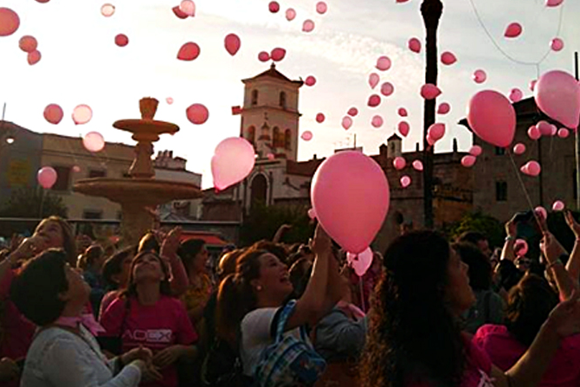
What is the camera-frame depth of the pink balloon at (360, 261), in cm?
498.8
